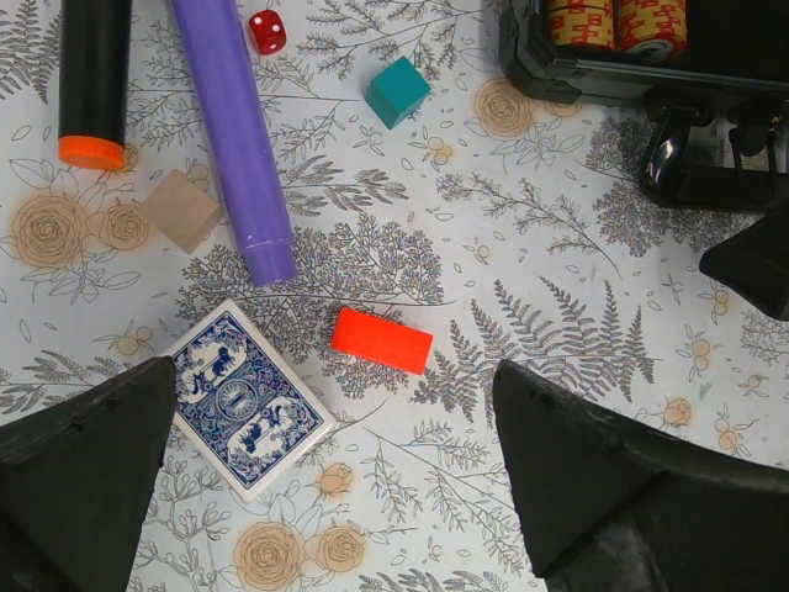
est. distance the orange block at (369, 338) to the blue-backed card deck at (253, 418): 7.6 centimeters
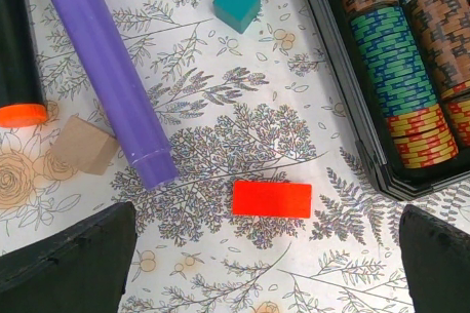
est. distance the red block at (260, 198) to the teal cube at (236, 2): 13.9 centimeters
